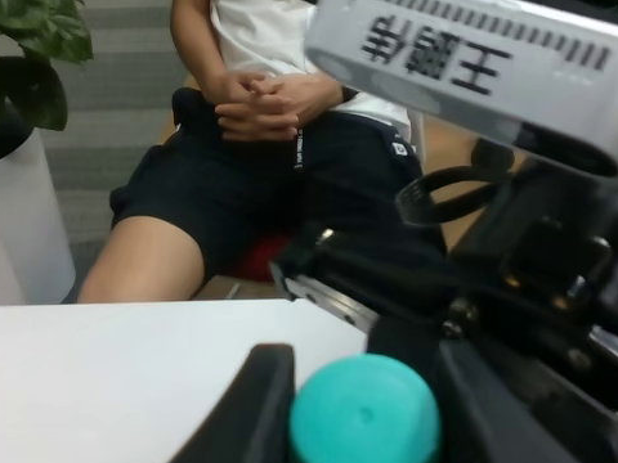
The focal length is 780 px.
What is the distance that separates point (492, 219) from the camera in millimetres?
230

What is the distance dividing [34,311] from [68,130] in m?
1.879

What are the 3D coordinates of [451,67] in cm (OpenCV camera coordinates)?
(3.5, -4.0, 18.9)

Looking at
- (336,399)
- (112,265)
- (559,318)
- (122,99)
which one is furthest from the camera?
(122,99)

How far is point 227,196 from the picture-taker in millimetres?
1103

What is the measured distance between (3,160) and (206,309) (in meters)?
0.975

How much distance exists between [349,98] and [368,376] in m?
1.047

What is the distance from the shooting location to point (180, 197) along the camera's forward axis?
1.079 metres

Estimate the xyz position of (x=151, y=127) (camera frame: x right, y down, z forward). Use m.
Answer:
(-0.483, -0.318, 2.414)

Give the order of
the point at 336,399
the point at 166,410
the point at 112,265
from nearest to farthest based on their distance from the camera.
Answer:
1. the point at 336,399
2. the point at 166,410
3. the point at 112,265

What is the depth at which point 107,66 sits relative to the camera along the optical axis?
2812 mm

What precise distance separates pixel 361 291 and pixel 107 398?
39.6 centimetres

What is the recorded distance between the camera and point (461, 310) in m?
0.215

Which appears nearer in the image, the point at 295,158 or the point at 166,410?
the point at 166,410

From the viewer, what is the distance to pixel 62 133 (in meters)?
2.435

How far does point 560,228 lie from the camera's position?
0.210m

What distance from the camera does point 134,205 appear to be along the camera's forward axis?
1071 mm

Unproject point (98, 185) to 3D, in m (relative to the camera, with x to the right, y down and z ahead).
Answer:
(-0.575, -0.126, 2.172)

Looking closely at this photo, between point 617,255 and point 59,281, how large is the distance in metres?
1.675

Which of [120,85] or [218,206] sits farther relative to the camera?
[120,85]

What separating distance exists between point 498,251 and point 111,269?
2.717 ft

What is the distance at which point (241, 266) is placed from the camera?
1.178 metres

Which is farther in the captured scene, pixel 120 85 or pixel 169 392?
pixel 120 85
